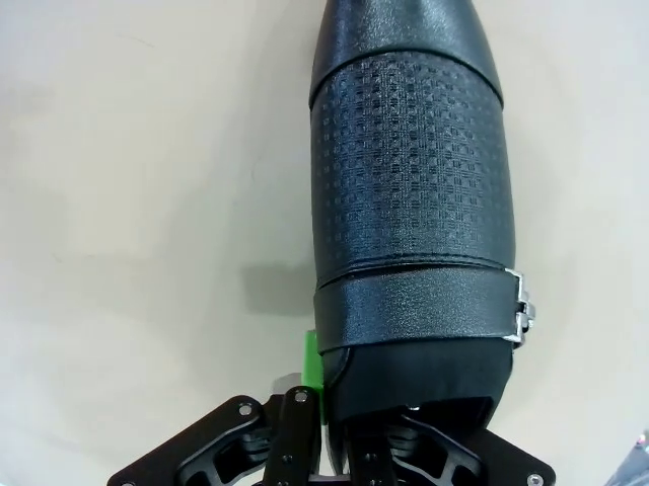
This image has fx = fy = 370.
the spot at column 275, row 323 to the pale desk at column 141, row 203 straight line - 3.9 inches
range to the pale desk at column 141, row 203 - 7.0 inches
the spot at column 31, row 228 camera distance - 7.1 inches
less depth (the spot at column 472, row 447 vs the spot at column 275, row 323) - the spot at column 472, row 447
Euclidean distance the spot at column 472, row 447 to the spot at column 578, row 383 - 9.2 inches
